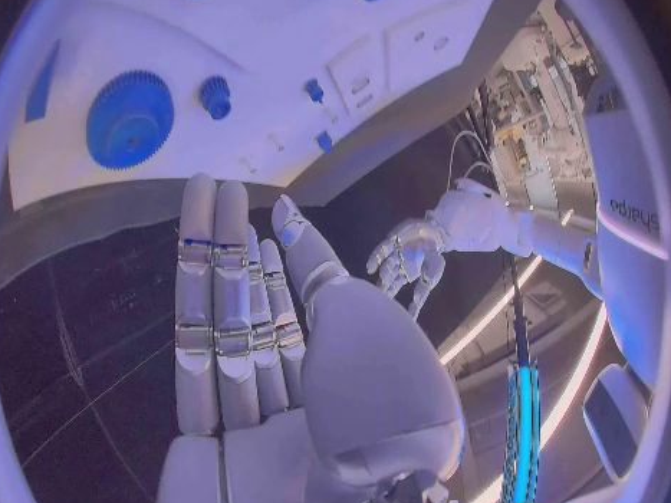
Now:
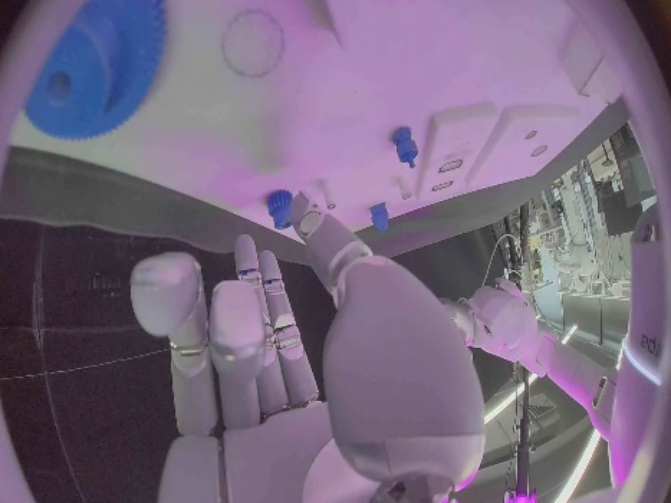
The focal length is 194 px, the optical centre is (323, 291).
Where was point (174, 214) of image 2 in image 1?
[179, 196]
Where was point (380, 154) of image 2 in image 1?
[302, 101]
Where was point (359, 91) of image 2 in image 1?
[271, 78]
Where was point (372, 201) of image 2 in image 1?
[315, 133]
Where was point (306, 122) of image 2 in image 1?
[247, 107]
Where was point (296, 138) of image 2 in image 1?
[245, 118]
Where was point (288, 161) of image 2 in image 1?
[244, 132]
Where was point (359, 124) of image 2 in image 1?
[279, 92]
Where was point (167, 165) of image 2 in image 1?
[174, 165]
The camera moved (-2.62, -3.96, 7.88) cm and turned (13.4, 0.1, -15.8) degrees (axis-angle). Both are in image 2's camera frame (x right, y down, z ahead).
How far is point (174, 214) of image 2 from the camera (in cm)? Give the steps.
Same point in image 1: (179, 196)
Lens distortion: too large to triangulate
Depth ~ 12.6 cm
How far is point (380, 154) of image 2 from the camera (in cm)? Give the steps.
Same point in image 1: (302, 101)
Lens distortion: too large to triangulate
Depth ~ 13.1 cm
